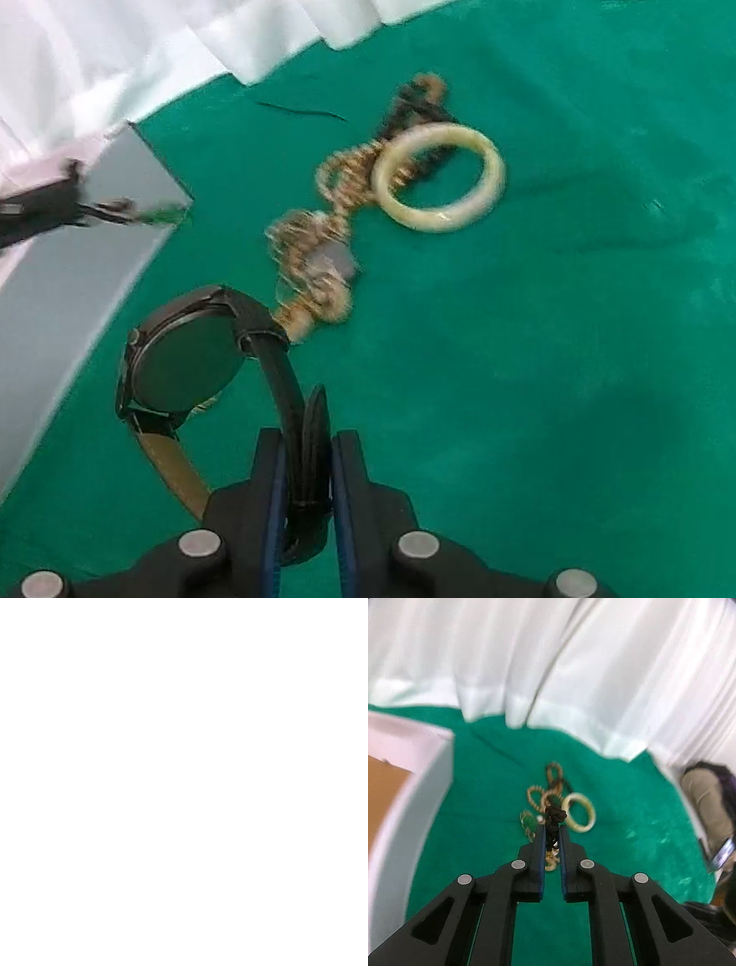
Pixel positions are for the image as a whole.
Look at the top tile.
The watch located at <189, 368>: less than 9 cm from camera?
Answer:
nope
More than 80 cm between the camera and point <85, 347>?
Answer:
nope
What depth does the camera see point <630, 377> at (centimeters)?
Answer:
about 19.1 cm
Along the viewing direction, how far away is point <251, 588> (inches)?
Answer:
about 2.6 in
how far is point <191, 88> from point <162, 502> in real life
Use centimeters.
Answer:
about 59.6 cm
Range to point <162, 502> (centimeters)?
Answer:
about 24.8 cm
